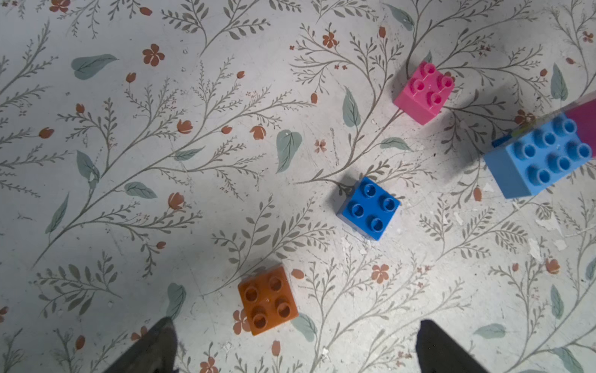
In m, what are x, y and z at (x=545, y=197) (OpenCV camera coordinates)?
(0.209, 0.009, 0.207)

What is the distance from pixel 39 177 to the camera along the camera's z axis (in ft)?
0.605

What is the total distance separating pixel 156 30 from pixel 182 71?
1.56 inches

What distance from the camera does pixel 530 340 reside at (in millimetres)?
189

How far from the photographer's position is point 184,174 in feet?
0.627

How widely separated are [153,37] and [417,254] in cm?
26.2

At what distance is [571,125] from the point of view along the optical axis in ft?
0.491

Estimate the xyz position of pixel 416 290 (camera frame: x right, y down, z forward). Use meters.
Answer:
(0.090, 0.074, 0.189)

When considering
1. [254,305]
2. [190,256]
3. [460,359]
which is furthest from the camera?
[190,256]

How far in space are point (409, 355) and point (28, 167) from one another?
30.1 cm

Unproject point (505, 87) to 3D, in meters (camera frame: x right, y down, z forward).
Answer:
(0.184, -0.081, 0.220)

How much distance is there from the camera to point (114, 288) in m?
0.177

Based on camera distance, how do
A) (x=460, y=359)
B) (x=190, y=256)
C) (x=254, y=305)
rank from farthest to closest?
(x=190, y=256) → (x=254, y=305) → (x=460, y=359)

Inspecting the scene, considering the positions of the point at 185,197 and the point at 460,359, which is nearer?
the point at 460,359

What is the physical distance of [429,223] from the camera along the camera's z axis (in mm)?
198

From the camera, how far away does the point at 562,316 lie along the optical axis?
0.193 metres

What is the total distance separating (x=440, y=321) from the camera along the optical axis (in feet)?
0.613

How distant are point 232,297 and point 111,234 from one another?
9.5 cm

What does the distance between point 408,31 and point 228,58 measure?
0.516 feet

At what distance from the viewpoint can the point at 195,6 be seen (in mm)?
212

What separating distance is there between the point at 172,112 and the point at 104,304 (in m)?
0.134

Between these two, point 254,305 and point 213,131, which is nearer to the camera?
point 254,305

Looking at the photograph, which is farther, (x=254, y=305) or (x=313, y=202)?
(x=313, y=202)
